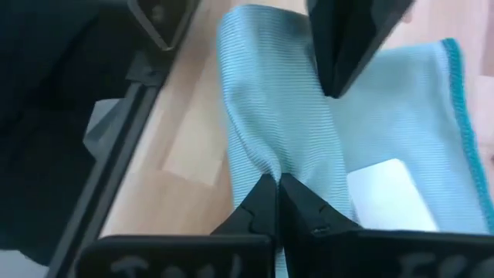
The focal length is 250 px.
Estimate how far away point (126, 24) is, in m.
0.128
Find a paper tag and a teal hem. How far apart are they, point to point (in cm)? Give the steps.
Paper tag: at (390, 205), depth ≈ 13.3 cm
Teal hem: at (450, 43), depth ≈ 14.3 cm
Gap across the image ≈ 10.0 cm
Depth gap = 14.3 - 13.3 = 1.0 cm
Distance = √(gap across the image² + depth gap²) = √(10.0² + 1.0²) = 10.0 cm
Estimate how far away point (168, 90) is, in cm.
16.3
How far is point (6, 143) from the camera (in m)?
0.377
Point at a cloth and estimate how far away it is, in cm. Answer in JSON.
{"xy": [306, 134], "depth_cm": 11.5}
